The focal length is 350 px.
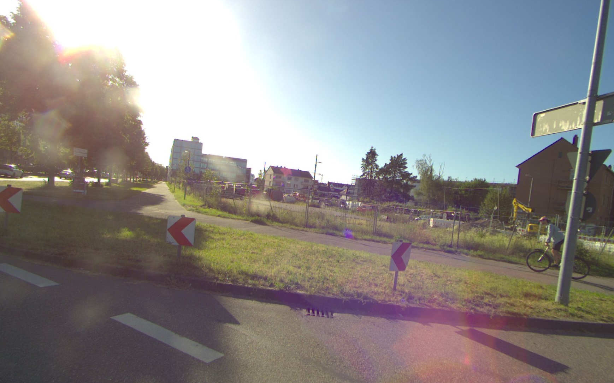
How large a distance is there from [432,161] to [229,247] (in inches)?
2824

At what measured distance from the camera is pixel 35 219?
9.71m

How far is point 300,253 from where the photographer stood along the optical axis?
372 inches

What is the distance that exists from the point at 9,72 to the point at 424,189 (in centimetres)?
6696

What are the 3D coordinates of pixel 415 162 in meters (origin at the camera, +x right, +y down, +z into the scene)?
(22.44, -5.73, 72.85)

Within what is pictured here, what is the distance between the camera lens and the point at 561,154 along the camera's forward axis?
48.9 m

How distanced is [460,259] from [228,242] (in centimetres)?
886

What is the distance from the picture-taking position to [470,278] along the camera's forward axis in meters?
8.47

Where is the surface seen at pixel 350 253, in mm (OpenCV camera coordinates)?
(1356, 1841, 10688)

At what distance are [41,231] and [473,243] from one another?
50.6ft

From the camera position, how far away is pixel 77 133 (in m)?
24.9

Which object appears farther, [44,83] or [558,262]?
[44,83]

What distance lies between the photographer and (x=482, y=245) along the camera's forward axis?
15220mm

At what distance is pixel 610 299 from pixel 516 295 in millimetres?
3002

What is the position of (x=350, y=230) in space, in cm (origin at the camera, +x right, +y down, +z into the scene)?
(217, 189, 1722)

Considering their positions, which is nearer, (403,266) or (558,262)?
(403,266)

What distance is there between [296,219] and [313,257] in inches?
378

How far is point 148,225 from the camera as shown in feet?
38.9

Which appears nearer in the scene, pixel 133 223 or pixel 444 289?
pixel 444 289

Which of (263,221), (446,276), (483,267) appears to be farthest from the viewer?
(263,221)

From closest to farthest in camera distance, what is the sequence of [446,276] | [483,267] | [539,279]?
[446,276]
[539,279]
[483,267]

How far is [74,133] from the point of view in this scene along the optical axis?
22.1m

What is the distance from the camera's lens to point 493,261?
13.6 metres
